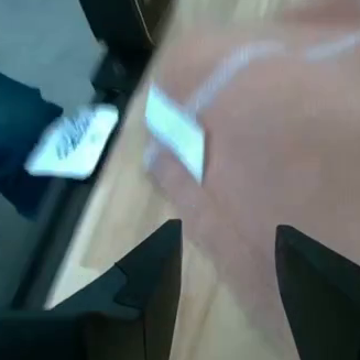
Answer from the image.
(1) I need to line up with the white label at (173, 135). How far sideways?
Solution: Left 0.8 in
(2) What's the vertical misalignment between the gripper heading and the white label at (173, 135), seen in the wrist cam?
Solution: Up 0.6 in
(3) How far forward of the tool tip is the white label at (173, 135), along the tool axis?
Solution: ~2.4 in
